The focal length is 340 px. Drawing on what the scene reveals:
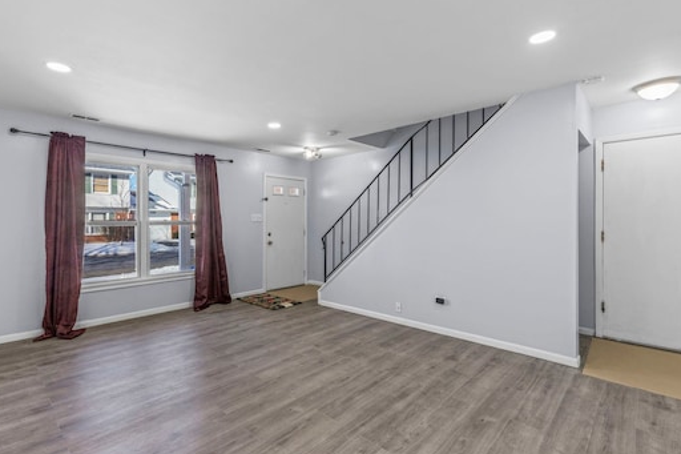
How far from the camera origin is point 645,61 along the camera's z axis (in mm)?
2889

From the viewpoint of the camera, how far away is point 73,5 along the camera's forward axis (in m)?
1.92

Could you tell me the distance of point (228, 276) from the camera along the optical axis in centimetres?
578

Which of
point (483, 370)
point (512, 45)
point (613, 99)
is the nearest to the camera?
point (512, 45)

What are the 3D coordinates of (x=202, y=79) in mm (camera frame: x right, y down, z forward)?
(-1253, -1334, 3003)

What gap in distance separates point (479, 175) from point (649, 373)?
236cm

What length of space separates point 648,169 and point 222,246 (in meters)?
5.65

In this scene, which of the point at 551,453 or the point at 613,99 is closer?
the point at 551,453

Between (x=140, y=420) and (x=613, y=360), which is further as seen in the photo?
(x=613, y=360)

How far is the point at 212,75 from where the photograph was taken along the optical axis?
9.60ft

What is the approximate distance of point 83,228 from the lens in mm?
4110

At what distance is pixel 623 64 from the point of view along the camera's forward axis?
2.93 metres

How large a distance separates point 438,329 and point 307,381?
1.97 m

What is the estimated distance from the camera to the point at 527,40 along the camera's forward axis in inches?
97.9

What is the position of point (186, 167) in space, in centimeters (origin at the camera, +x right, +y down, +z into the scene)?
(-245, -95, 527)

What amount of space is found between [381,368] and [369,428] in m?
0.96

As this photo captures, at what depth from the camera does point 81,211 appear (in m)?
4.11

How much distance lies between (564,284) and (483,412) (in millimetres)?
1560

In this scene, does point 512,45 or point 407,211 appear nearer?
point 512,45

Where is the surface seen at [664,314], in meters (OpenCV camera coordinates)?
(3.41, 0.93, 3.82)

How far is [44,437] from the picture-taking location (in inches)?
83.9

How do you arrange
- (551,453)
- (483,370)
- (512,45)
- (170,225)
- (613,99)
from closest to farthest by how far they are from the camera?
1. (551,453)
2. (512,45)
3. (483,370)
4. (613,99)
5. (170,225)

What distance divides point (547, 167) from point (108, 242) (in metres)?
5.42
